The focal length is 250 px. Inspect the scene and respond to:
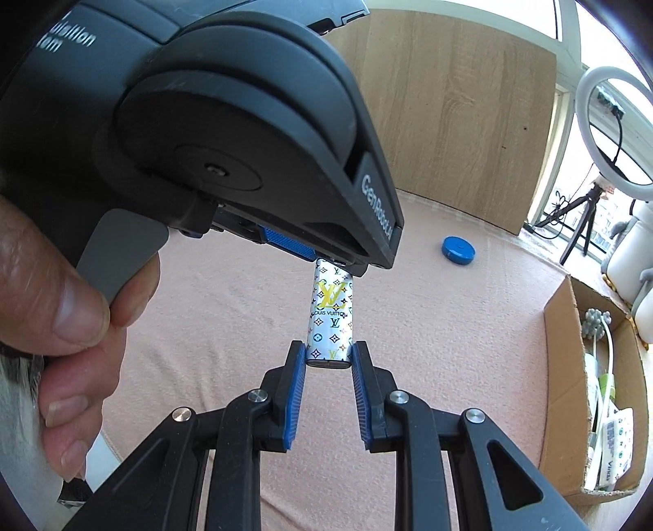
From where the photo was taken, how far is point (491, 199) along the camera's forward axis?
38.3 cm

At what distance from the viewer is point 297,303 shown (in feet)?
0.812

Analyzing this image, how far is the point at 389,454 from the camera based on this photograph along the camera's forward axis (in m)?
0.147

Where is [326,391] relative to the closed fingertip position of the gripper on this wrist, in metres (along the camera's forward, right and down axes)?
(0.055, -0.002, 0.048)

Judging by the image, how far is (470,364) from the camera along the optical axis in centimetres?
19.9

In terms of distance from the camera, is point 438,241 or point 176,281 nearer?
point 176,281

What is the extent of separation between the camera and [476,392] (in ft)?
0.586

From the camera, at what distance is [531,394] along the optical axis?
6.63 inches

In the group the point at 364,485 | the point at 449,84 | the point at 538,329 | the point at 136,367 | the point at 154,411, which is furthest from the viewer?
the point at 449,84

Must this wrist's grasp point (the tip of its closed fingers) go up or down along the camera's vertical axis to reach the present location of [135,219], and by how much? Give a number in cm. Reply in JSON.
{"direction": "up", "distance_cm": 5.3}

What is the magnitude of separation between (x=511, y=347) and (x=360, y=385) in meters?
0.218

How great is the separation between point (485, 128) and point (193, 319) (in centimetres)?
53.5

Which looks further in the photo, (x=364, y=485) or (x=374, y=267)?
(x=374, y=267)

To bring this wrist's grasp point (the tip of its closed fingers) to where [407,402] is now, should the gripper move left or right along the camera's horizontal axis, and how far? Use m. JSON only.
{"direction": "right", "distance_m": 0.027}

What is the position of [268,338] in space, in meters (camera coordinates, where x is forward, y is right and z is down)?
(0.217, -0.053, 0.049)

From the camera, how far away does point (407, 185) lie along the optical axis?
0.461m

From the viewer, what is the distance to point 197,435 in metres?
0.061

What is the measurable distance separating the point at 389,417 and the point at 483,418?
0.112ft

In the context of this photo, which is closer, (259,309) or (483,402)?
(483,402)

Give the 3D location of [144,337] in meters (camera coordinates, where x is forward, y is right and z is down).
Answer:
(0.205, -0.190, 0.056)

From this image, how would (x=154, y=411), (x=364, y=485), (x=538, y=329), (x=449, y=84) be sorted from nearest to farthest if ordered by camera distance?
1. (x=364, y=485)
2. (x=154, y=411)
3. (x=538, y=329)
4. (x=449, y=84)

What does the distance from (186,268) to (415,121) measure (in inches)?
18.18

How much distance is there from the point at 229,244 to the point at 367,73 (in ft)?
1.420

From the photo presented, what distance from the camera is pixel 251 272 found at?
278 mm

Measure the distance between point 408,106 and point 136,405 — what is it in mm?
594

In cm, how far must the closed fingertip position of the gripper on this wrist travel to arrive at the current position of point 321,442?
8.2

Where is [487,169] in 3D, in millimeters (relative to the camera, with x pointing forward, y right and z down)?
(361, 293, -209)
